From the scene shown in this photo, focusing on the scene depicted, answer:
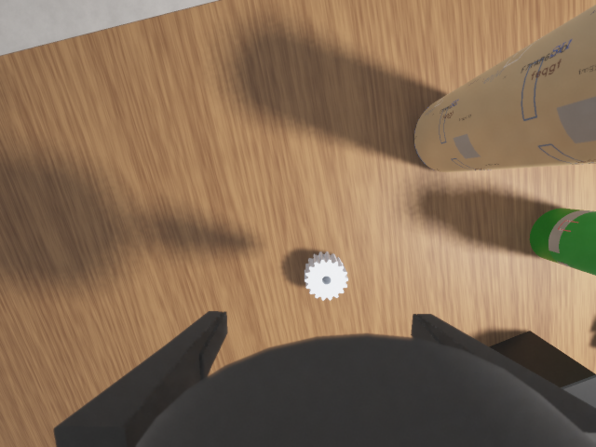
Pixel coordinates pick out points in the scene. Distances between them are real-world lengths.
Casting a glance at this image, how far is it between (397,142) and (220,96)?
0.137 meters

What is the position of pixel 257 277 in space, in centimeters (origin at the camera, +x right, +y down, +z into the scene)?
(-3.4, 4.6, 20.3)

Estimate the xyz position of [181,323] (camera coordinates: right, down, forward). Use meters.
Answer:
(-0.104, 0.089, 0.212)

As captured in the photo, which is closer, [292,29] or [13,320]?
[292,29]

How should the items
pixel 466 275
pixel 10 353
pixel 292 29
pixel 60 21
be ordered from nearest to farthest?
pixel 292 29
pixel 466 275
pixel 10 353
pixel 60 21

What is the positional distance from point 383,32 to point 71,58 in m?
0.228

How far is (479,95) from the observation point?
0.112 m

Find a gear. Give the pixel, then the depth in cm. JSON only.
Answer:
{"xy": [322, 270], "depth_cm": 17.9}

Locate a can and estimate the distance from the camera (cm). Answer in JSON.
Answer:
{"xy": [520, 108], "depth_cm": 9.0}

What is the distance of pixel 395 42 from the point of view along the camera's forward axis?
0.170m

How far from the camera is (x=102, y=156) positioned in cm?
18.9

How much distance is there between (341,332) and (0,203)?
0.305 metres

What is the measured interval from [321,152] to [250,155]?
5.5 centimetres

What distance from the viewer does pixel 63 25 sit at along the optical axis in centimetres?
97.9

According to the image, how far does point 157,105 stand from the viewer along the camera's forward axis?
0.595 ft

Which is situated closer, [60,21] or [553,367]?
[553,367]

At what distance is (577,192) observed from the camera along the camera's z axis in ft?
0.605

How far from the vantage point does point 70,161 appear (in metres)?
0.190

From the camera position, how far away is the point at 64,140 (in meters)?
0.187
